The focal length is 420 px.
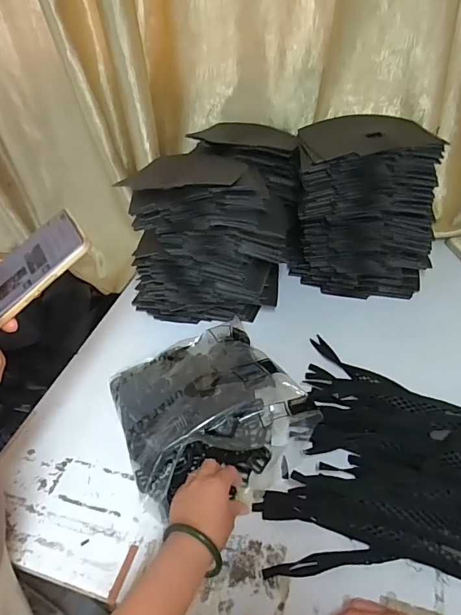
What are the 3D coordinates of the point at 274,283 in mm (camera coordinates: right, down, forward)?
(86, -48, 833)

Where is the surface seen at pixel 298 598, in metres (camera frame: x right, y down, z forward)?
(0.077, 0.328, 0.478)

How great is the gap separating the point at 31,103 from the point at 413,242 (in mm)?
959

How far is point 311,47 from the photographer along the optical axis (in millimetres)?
831

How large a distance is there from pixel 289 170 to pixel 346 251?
20.8 centimetres

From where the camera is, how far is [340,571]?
1.636ft

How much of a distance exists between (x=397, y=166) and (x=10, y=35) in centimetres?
90.5

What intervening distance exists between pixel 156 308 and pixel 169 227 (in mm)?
191

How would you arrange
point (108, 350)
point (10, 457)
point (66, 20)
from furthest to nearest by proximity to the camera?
point (66, 20) → point (108, 350) → point (10, 457)

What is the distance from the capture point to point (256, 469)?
1.932ft

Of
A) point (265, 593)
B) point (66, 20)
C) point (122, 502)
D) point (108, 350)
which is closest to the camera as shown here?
point (265, 593)

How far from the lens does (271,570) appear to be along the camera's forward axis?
1.625 ft

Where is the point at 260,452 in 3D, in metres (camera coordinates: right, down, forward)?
(0.042, 0.204, 0.599)

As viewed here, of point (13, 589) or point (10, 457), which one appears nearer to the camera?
point (13, 589)

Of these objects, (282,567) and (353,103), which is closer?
(282,567)

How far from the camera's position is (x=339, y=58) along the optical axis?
755mm

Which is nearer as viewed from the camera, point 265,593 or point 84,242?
point 84,242

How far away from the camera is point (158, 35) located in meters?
0.885

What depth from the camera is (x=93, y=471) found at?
2.031 feet

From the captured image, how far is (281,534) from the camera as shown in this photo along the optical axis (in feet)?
1.747

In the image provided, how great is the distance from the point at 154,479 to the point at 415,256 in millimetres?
573

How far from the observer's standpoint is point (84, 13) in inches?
35.60

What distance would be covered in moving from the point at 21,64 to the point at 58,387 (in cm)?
78.1
